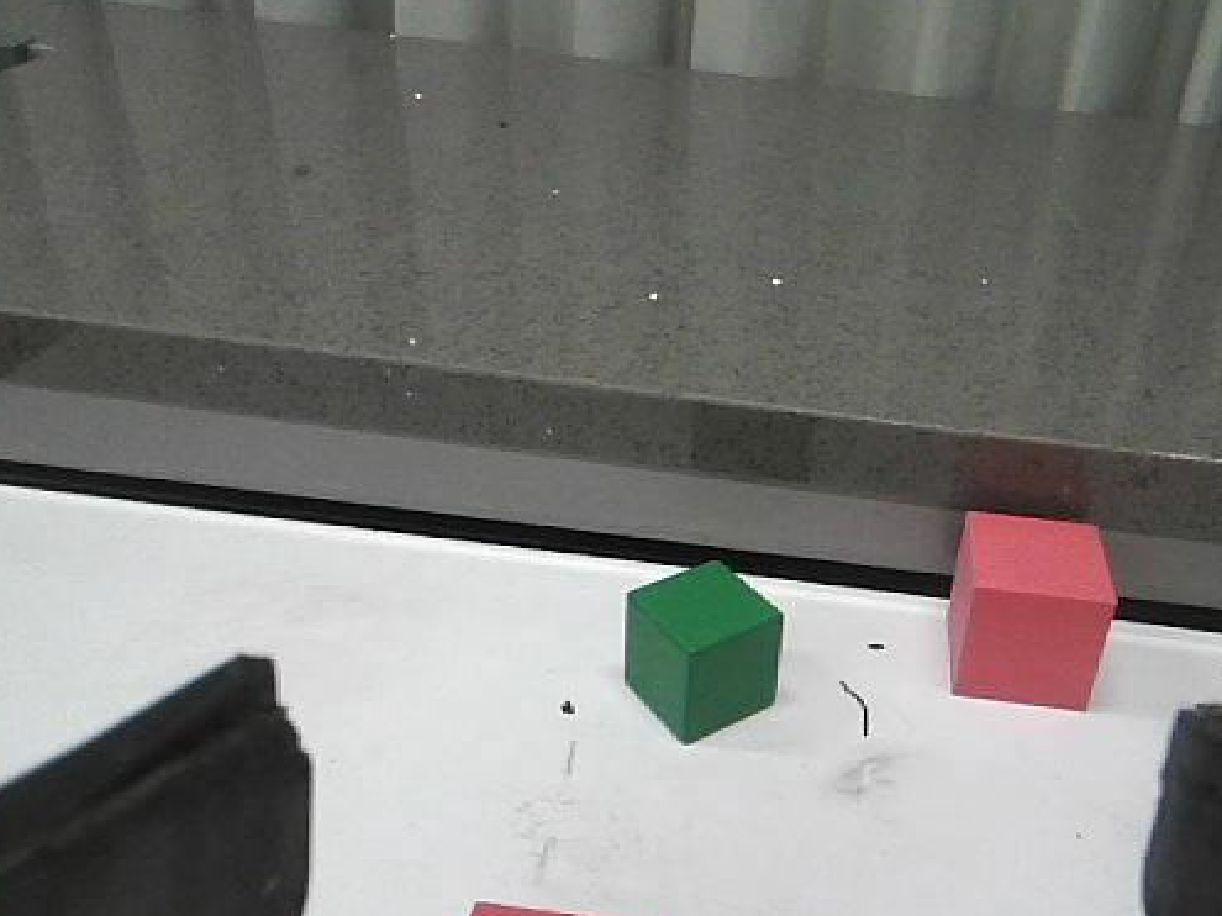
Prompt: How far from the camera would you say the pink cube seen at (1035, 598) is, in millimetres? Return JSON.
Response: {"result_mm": 508}

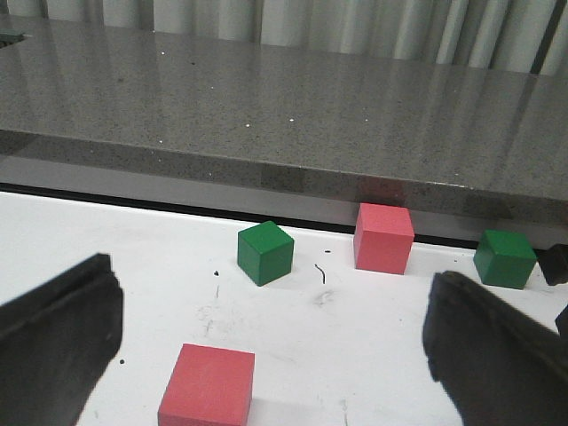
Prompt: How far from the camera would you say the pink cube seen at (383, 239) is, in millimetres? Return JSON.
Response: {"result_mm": 511}

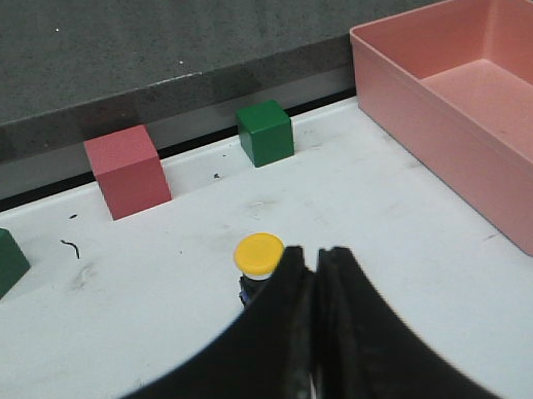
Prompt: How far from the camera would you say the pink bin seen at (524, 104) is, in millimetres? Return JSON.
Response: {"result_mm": 639}

